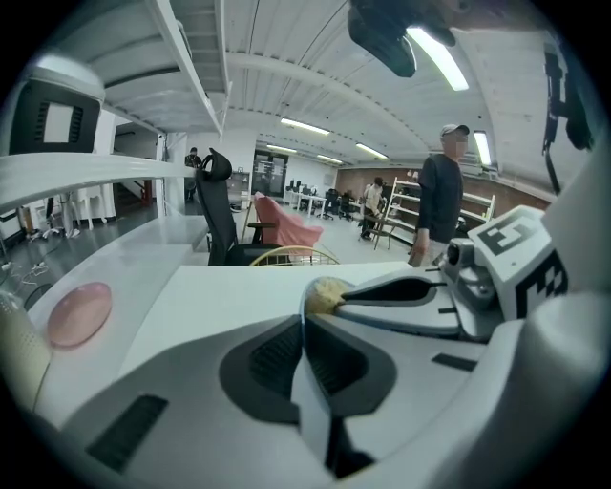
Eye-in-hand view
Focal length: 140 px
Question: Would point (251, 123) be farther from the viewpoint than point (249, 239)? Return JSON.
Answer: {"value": true}

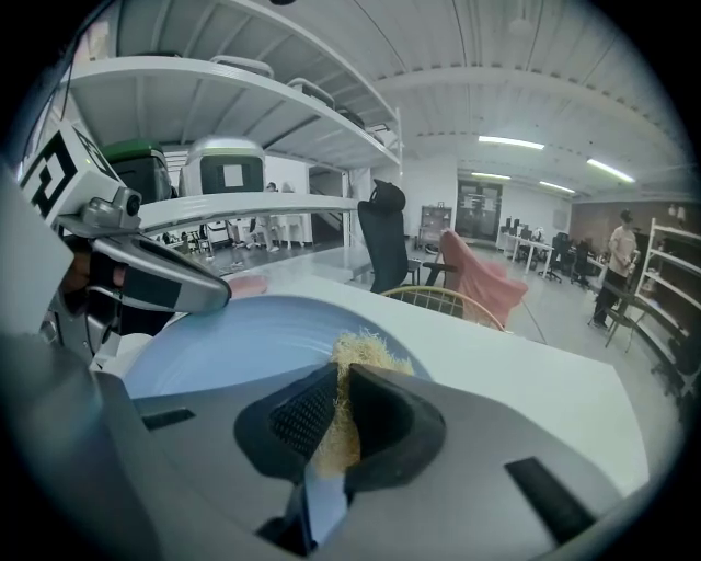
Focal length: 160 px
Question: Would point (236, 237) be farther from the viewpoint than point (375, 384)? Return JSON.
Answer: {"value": true}

